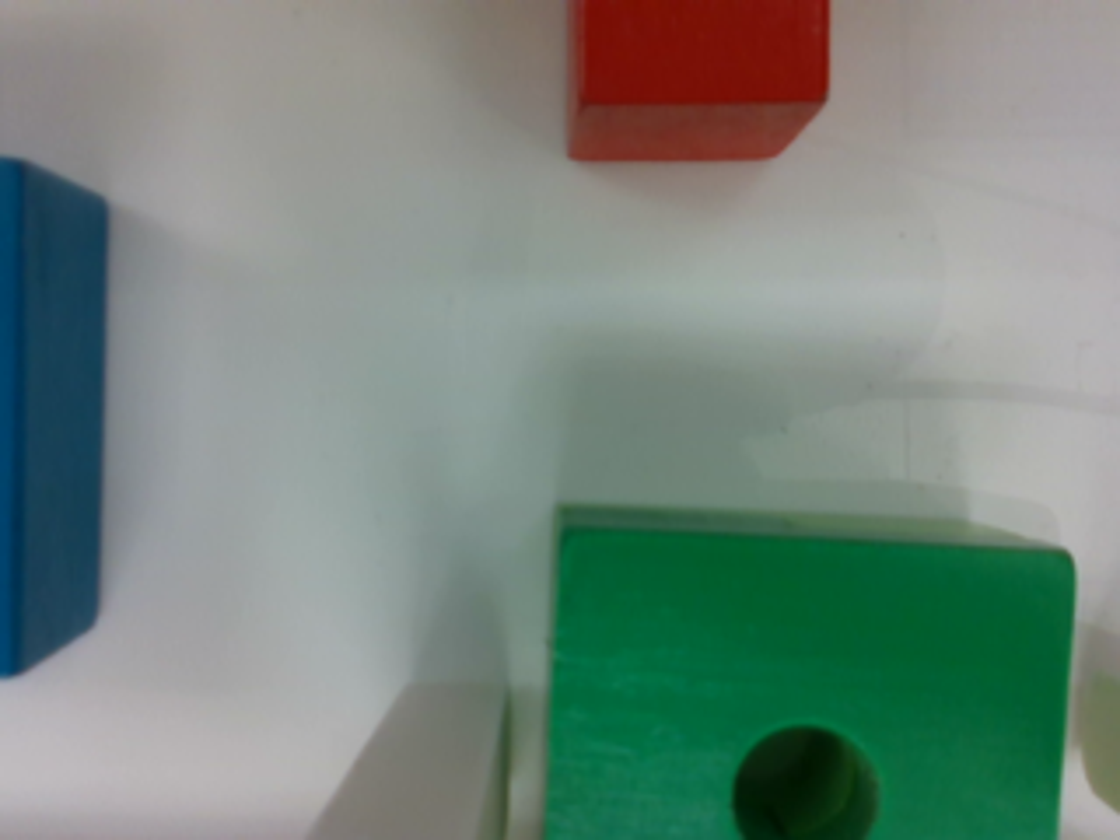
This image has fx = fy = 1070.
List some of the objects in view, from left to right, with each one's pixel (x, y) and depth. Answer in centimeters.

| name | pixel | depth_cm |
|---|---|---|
| blue block | [54, 232] | 12.7 |
| red block | [649, 78] | 11.8 |

